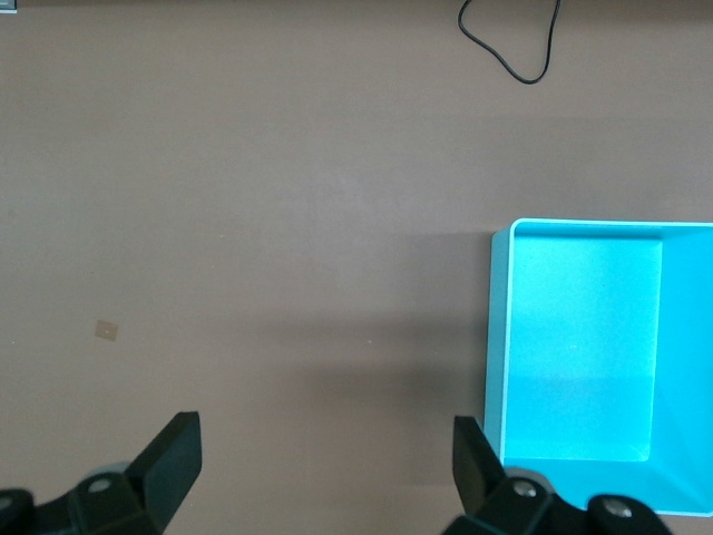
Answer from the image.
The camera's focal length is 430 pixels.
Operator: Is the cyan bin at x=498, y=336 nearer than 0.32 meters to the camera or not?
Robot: No.
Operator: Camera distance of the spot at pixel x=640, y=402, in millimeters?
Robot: About 554 millimeters.
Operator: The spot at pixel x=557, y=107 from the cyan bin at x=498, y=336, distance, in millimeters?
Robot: About 299 millimeters.
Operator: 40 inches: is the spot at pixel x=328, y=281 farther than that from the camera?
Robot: No.
